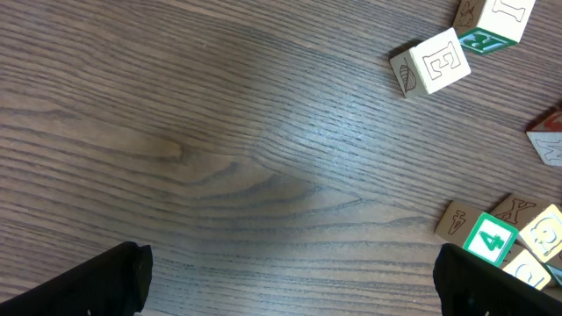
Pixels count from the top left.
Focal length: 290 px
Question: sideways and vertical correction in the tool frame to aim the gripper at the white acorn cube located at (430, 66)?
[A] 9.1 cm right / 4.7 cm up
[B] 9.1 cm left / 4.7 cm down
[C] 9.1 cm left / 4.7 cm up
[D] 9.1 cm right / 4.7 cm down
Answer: A

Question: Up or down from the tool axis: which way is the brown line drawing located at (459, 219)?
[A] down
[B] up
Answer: A

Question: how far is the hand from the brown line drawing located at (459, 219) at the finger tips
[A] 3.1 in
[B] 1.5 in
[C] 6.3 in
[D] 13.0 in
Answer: C

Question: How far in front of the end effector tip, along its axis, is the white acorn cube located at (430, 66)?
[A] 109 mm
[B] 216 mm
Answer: A

